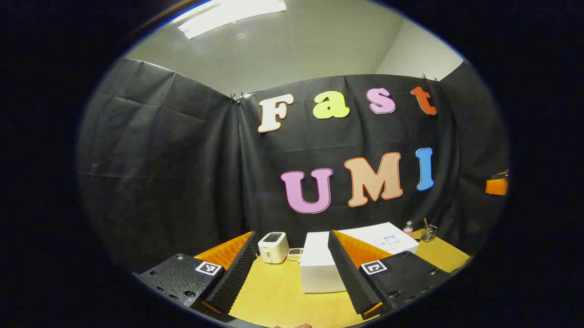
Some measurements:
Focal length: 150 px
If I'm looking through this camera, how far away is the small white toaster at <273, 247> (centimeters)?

64.1 cm.

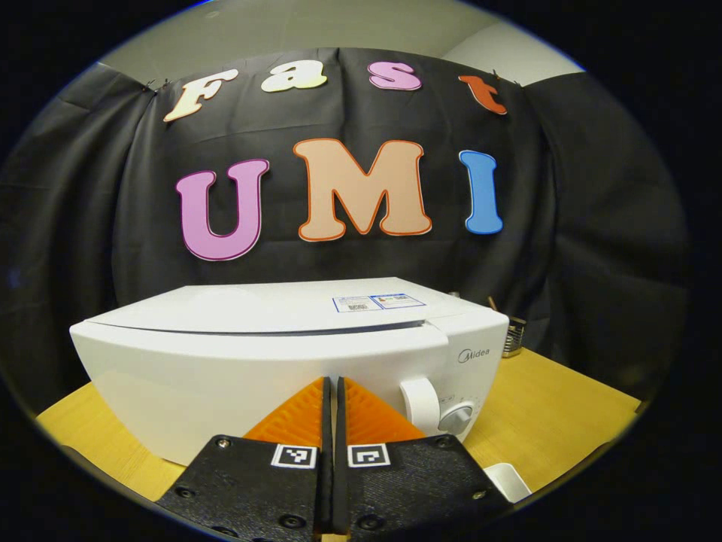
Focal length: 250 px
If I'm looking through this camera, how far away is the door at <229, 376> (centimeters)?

11.9 cm.

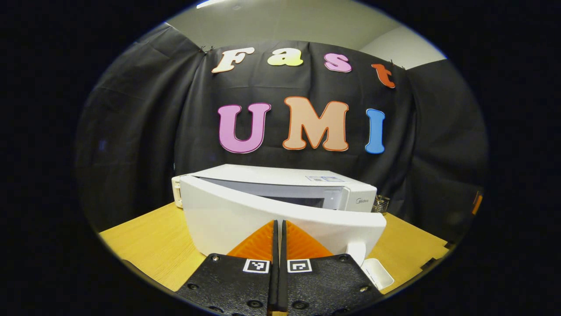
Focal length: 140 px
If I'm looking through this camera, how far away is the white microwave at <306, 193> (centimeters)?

24.7 cm.

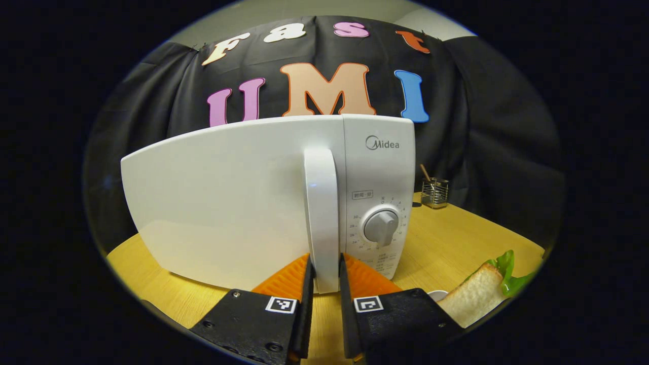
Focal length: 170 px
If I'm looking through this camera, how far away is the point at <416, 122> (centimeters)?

53.6 cm.

